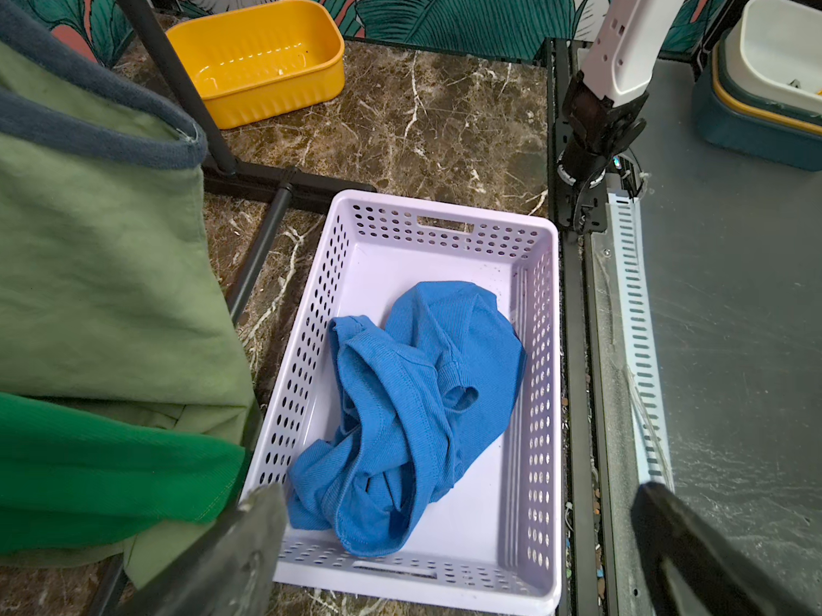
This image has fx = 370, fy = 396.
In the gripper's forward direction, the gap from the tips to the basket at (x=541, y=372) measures 24.2 centimetres.
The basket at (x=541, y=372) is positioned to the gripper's right.
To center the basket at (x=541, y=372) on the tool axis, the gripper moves 9.0 centimetres right and 15.3 centimetres down.
